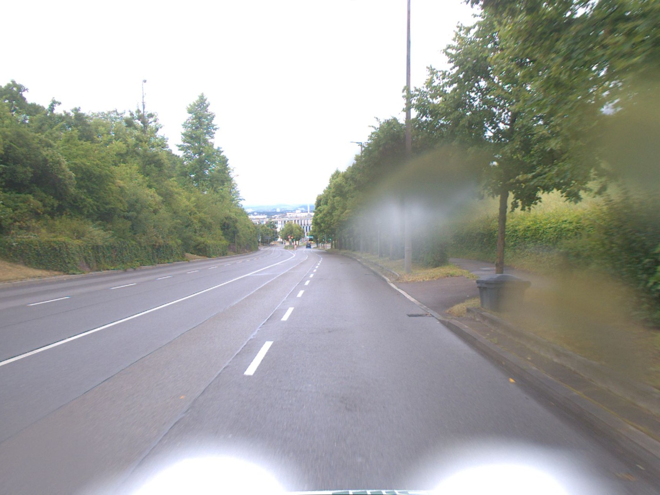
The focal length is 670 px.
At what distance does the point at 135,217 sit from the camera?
39.2m

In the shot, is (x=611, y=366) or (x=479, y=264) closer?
(x=611, y=366)

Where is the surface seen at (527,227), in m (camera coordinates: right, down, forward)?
(7.76, -0.75, 25.89)

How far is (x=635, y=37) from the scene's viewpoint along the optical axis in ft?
17.0

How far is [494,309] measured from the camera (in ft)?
40.1

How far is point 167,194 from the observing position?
56.9 meters

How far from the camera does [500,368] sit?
840cm

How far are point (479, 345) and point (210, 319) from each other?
5997mm

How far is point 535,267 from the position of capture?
2499 centimetres

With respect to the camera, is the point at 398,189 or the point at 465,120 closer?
the point at 465,120

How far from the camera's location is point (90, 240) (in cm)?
3174

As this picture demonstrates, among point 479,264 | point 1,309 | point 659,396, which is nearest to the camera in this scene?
point 659,396

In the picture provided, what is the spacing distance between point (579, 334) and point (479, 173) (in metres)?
6.37

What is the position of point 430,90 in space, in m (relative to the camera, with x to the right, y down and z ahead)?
(2.36, -3.51, 15.53)

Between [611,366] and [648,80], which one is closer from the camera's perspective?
[648,80]

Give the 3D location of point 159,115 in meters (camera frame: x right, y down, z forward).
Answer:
(-14.12, -10.43, 55.51)

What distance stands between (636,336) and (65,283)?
21648mm

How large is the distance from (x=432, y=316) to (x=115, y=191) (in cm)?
2619

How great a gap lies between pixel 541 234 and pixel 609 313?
45.2 ft

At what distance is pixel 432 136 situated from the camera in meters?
15.0

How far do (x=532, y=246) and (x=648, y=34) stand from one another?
2118cm

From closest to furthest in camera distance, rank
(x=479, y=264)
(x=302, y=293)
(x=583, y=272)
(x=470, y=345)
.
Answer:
(x=470, y=345) < (x=583, y=272) < (x=302, y=293) < (x=479, y=264)

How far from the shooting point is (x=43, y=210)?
3041 cm
